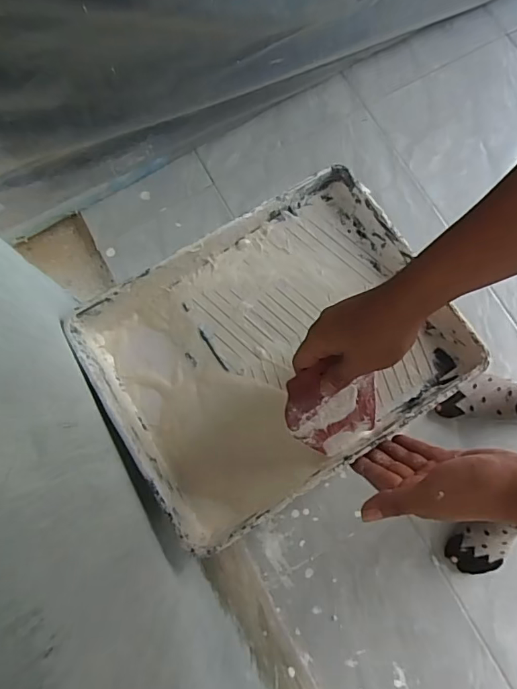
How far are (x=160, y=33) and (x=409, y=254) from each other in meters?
0.459

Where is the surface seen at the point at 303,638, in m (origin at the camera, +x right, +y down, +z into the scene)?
(0.082, 0.536, 0.872)

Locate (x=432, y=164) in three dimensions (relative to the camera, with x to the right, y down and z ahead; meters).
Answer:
(0.384, -0.397, 1.052)

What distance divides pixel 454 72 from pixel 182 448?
1.056m

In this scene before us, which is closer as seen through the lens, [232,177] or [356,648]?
[356,648]

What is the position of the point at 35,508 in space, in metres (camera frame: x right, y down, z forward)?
(-0.123, 0.090, 0.264)

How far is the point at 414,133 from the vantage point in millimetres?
1050

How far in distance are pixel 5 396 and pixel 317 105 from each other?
3.236 feet

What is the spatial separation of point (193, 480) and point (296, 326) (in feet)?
0.662

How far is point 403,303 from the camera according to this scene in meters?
0.386

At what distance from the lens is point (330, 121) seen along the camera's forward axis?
1050mm

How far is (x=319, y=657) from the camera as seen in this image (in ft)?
2.835

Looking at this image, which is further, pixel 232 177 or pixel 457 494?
pixel 232 177

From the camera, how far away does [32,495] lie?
0.267 m

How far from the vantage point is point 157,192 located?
41.49 inches

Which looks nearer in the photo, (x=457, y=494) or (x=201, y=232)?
(x=457, y=494)

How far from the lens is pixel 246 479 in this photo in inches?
19.88

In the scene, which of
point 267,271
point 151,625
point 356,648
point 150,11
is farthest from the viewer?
point 356,648

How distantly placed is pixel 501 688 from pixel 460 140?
1.078 metres

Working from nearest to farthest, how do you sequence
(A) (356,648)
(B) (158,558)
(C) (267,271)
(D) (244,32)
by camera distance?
(B) (158,558), (C) (267,271), (D) (244,32), (A) (356,648)

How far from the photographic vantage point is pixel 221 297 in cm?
53.8

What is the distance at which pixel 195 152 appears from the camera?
1.051 meters

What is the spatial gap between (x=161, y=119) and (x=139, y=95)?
9.2 cm
